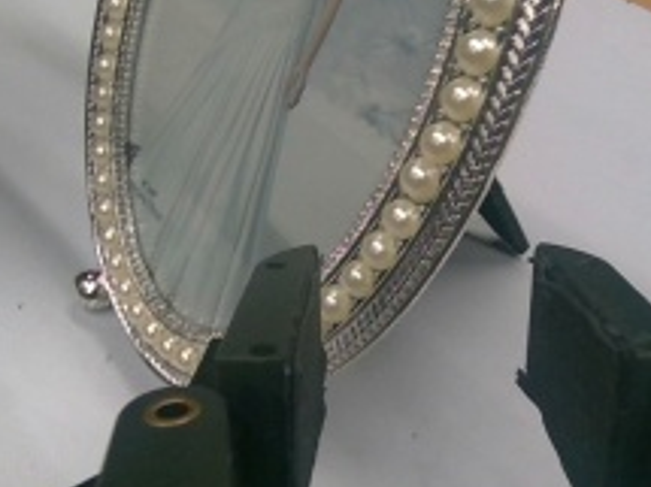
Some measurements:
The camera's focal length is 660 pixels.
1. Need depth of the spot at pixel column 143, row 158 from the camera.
About 18.0 cm from the camera.
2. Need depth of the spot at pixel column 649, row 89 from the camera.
About 31.6 cm from the camera.
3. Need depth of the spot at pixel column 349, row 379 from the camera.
About 19.0 cm from the camera.
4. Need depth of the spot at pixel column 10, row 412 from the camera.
About 17.6 cm from the camera.
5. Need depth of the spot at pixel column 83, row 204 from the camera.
About 23.1 cm from the camera.
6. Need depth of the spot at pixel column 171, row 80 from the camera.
About 17.2 cm from the camera.
